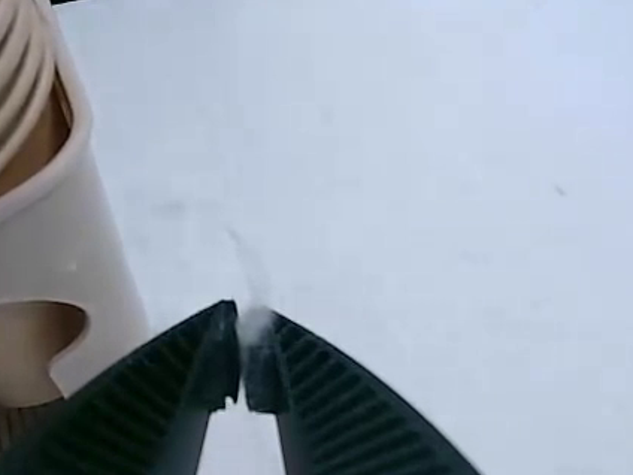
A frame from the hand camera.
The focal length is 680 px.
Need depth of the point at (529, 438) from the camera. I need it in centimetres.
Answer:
24.4 centimetres
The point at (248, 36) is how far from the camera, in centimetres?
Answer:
37.0 centimetres
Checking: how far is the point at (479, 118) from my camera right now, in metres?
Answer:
0.334 metres
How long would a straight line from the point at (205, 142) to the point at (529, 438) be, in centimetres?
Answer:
18.9 centimetres
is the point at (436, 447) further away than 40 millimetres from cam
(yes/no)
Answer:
Yes
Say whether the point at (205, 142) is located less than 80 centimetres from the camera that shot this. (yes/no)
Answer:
Yes
